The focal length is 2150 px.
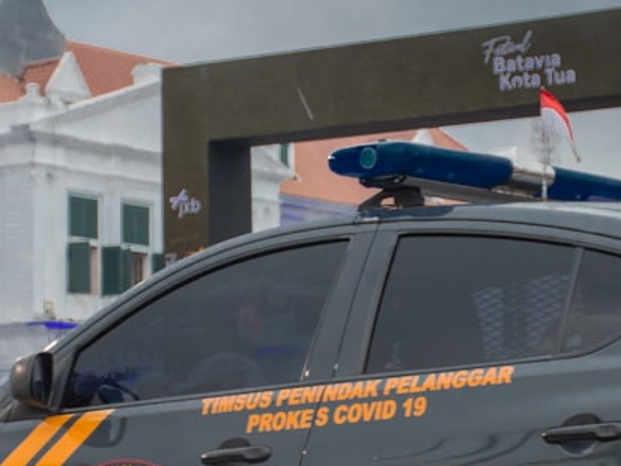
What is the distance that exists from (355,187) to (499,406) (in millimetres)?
50585

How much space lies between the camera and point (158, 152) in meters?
46.1

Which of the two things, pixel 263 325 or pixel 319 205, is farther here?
pixel 319 205

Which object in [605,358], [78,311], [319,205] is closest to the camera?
[605,358]

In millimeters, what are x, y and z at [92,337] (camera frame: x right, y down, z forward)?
(-687, 330, 6795)

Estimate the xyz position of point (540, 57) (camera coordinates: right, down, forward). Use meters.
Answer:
(1.62, -1.23, 15.09)

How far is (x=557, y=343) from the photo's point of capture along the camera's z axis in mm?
5776

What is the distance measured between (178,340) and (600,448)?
1648 millimetres

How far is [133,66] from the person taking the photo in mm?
52542

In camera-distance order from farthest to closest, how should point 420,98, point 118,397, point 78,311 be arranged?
point 78,311 > point 420,98 > point 118,397

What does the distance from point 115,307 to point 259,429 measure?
2.67 ft

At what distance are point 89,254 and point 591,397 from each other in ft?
127

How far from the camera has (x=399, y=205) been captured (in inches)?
254

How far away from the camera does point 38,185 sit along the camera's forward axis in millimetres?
42935

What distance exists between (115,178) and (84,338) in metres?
38.3

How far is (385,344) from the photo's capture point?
20.2ft

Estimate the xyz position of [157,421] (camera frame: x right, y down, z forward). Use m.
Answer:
(-0.46, 0.57, 6.45)

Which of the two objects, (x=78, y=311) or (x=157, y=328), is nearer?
(x=157, y=328)

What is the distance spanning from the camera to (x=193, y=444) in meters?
6.31

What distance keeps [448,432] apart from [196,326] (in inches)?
44.9

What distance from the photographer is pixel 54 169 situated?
142ft

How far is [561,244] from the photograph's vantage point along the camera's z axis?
5.91 meters

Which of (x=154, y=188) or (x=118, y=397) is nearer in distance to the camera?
(x=118, y=397)
